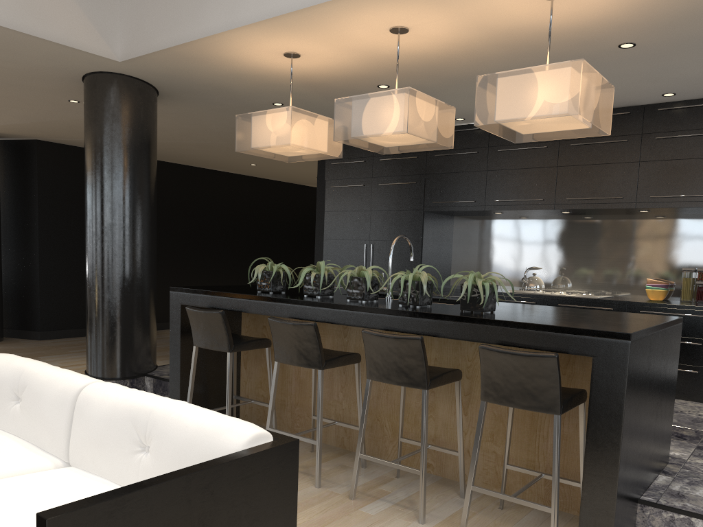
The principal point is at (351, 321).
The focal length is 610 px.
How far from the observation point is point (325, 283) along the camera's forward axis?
3.88 m

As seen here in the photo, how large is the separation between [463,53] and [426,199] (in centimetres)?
250

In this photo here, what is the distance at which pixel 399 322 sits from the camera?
3181 millimetres

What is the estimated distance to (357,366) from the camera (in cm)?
377

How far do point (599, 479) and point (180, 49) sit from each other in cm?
382

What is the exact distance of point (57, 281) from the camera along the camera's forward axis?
8559mm

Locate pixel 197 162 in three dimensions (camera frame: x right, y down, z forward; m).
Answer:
(-2.48, -2.56, 9.74)

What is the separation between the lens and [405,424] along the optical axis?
3.89 metres

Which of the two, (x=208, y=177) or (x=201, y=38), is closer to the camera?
(x=201, y=38)

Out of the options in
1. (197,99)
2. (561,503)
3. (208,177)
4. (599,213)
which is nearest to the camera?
(561,503)

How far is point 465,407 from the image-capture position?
362cm

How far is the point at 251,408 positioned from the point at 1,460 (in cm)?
250

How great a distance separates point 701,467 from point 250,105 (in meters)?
4.77

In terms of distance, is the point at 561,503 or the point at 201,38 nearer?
the point at 561,503

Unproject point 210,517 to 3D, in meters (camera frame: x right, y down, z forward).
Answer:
(-0.39, 0.54, 1.68)

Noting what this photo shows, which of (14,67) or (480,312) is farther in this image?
(14,67)

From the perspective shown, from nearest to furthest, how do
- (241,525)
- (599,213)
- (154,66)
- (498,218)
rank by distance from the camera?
(241,525), (154,66), (599,213), (498,218)

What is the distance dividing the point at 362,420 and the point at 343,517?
51 cm

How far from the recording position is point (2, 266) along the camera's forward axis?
8.50 meters

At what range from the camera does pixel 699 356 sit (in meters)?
5.08

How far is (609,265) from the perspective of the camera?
20.1 feet

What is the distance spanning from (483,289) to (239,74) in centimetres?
291

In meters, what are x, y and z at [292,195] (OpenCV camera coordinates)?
(-1.19, -2.51, 12.12)
